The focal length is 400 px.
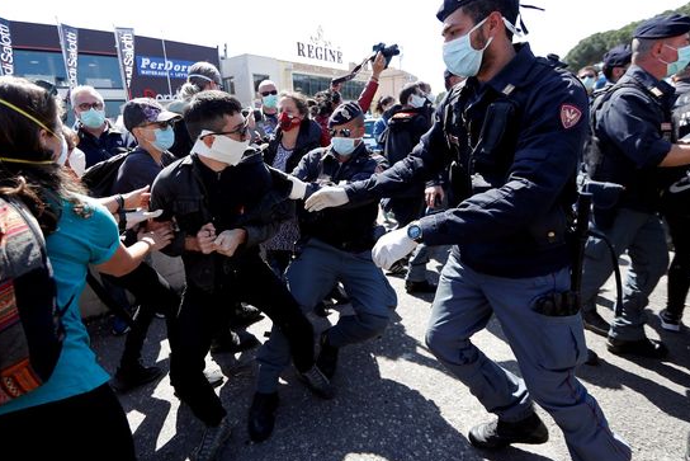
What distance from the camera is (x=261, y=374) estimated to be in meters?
2.62

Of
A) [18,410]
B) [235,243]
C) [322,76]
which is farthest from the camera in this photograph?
[322,76]

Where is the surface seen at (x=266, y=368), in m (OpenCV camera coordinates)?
(-0.52, 0.90, 2.64)

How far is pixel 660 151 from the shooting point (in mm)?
2715

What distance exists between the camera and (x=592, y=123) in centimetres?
324

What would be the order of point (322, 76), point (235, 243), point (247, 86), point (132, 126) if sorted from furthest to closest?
point (322, 76) > point (247, 86) > point (132, 126) > point (235, 243)

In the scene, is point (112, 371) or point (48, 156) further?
point (112, 371)

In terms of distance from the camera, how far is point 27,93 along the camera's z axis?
4.14 feet

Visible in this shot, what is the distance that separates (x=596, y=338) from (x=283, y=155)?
3.28 meters

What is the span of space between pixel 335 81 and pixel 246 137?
366 cm

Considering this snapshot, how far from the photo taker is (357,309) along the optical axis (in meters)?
2.92

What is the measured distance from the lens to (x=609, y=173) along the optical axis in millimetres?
3188

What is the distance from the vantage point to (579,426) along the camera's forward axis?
194 cm

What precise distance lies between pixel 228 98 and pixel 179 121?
63.2 inches

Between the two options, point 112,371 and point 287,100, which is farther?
point 287,100

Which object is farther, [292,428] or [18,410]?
[292,428]

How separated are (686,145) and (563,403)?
189 centimetres

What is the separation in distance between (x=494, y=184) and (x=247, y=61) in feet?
122

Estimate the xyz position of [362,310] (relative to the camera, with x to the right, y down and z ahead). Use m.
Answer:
(0.10, 0.56, 2.91)

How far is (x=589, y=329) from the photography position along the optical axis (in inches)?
147

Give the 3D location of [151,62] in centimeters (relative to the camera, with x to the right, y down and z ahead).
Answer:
(-1473, -1273, 2875)

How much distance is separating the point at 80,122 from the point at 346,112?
2920 millimetres

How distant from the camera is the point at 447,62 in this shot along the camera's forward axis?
2.09 m
